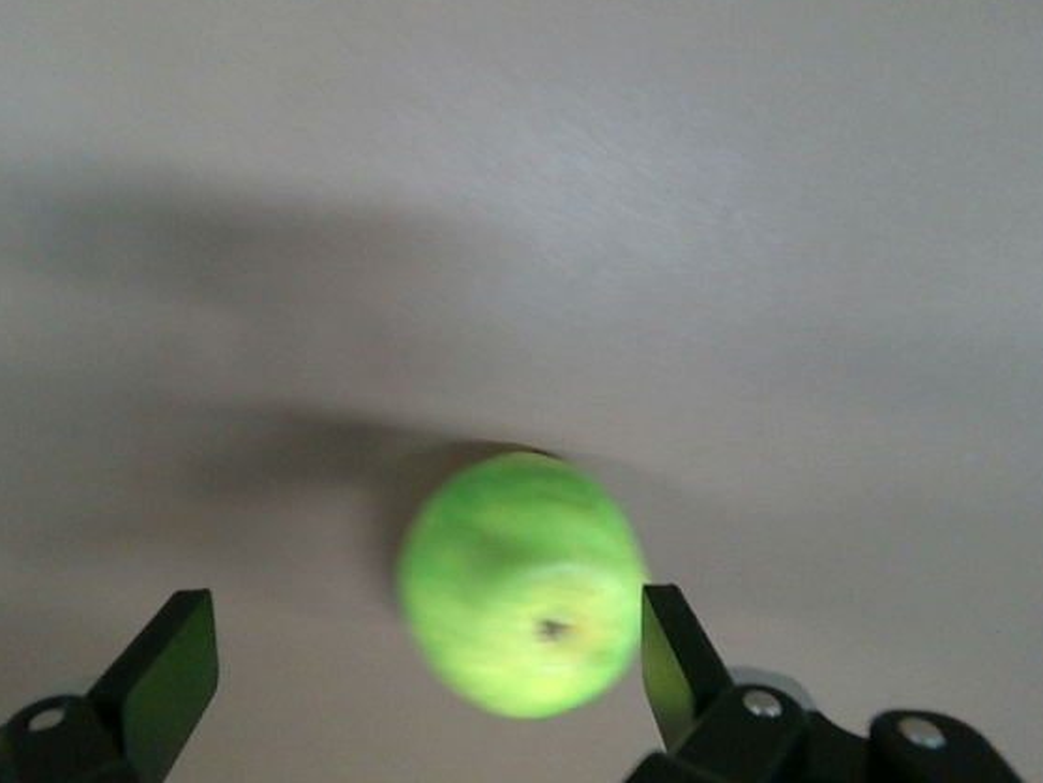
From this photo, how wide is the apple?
roughly 7.3 centimeters
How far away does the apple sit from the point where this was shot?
roughly 20.1 centimeters
